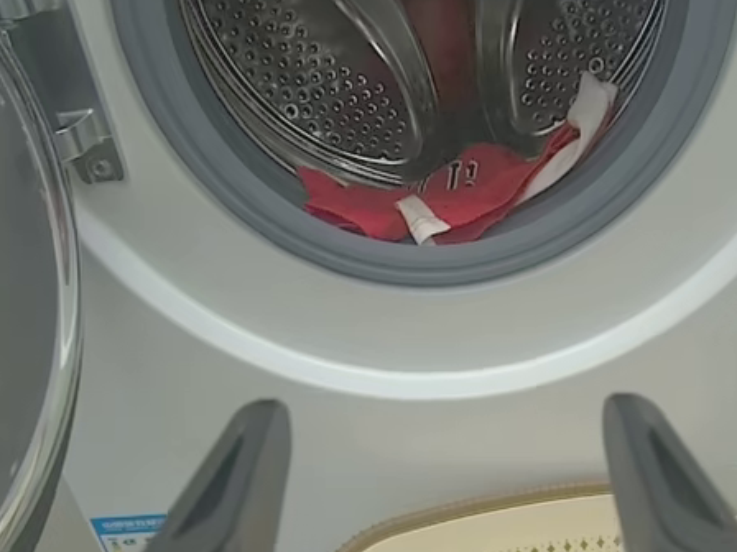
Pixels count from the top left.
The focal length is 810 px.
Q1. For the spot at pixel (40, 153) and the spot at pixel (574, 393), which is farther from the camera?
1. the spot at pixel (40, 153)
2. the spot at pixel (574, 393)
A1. 2

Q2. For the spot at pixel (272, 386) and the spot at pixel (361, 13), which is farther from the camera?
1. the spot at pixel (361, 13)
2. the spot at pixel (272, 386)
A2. 1

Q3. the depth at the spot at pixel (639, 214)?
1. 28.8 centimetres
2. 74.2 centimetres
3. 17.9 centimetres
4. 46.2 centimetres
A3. 4

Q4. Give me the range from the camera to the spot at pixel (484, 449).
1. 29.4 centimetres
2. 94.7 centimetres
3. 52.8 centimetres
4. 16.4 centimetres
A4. 3

